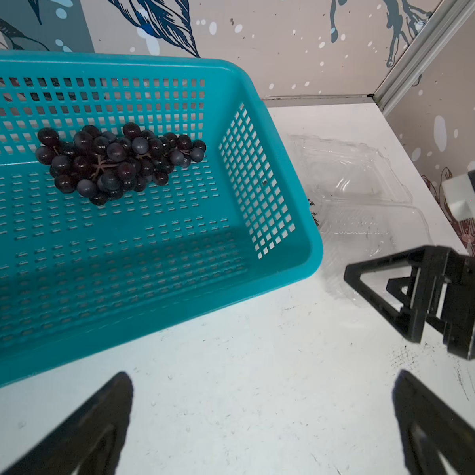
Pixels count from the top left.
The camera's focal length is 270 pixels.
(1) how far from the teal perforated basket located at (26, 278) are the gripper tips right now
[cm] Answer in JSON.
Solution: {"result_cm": 28.4}
